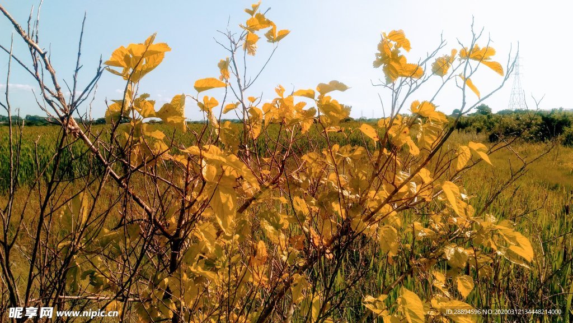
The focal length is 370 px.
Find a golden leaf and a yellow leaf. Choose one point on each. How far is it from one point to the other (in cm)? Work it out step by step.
Golden leaf: pixel (174, 112), depth ≈ 73.6 cm
Yellow leaf: pixel (137, 59), depth ≈ 68.0 cm
Gap in the image plane ≈ 10.2 cm
Depth gap = 73.6 - 68.0 = 5.6 cm
Total distance = √(gap in the image plane² + depth gap²) = √(10.2² + 5.6²) = 11.6 cm
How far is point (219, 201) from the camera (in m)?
0.651
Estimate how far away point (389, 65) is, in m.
0.796
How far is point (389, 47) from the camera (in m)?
0.796
